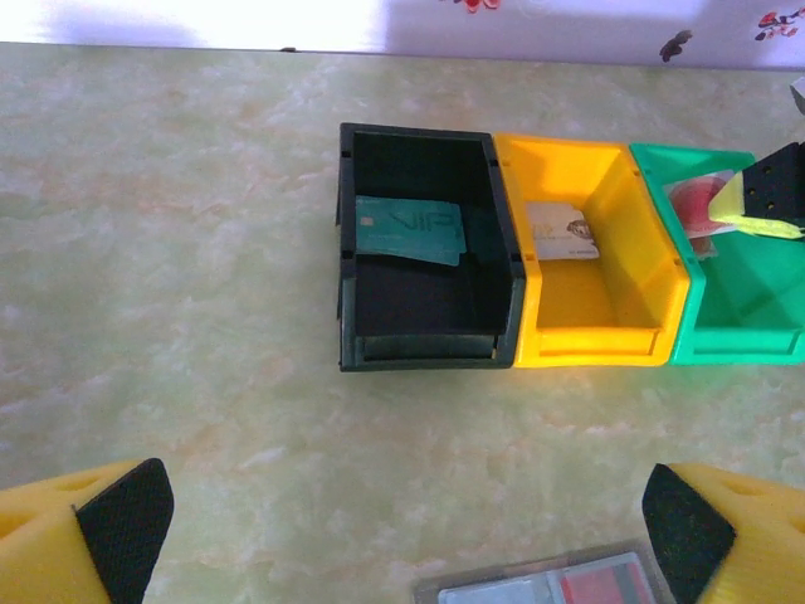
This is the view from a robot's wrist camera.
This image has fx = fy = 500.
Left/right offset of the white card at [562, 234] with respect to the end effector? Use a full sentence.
In the left-right direction, the white card at [562, 234] is displaced from the claw by 0.134m to the right.
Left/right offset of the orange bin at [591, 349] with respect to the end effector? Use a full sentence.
In the left-right direction, the orange bin at [591, 349] is displaced from the claw by 0.129m to the right.
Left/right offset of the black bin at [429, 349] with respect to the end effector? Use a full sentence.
In the left-right direction, the black bin at [429, 349] is displaced from the claw by 0.013m to the right.
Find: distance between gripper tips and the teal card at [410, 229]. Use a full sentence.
The distance separating the teal card at [410, 229] from the fingertips is 0.330m.
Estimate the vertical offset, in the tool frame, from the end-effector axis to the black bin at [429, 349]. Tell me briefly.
Go 0.117m down.
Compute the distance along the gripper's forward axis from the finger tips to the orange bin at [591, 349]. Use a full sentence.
The orange bin at [591, 349] lies ahead of the gripper tips, along the gripper axis, by 0.223m.
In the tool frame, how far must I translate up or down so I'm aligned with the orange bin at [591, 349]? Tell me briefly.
Shift 0.128m down.
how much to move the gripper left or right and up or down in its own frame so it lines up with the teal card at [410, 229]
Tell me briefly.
You'd move 0.001m to the left and 0.076m down.
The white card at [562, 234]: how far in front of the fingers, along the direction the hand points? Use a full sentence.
The fingertips would draw even with the white card at [562, 234] after a forward move of 0.344m.
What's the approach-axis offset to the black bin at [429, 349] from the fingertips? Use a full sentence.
The remaining forward travel before the fingers are even with the black bin at [429, 349] is 0.205m.
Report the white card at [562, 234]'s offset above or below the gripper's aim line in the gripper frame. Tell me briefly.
You'd move 0.089m down.
